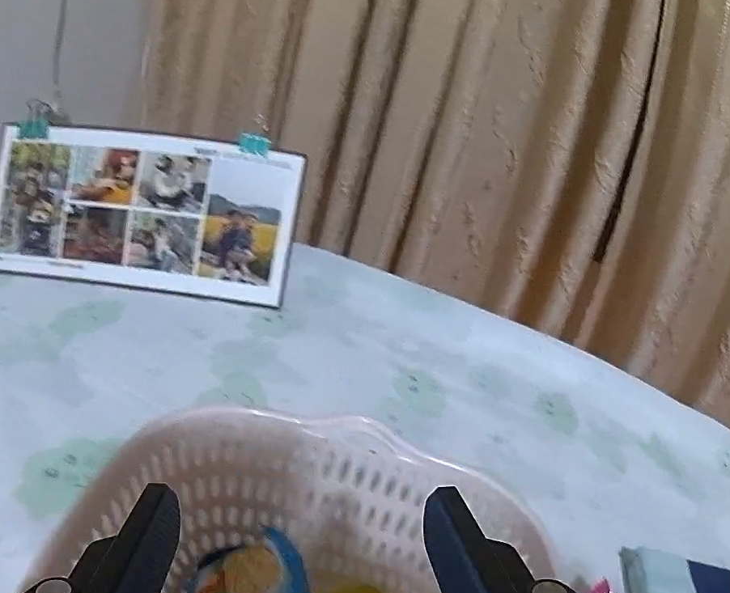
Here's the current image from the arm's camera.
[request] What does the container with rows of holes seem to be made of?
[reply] Plastic
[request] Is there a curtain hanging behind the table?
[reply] Yes, there is.
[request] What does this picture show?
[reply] A gripper is over a pale perforated basket holding a blue-edged packet, on a surface with a white and green patterned cover, with a photo display and tan curtains behind.
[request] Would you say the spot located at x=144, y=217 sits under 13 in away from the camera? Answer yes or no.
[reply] No
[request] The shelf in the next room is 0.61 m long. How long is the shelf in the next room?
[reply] 0.61 m
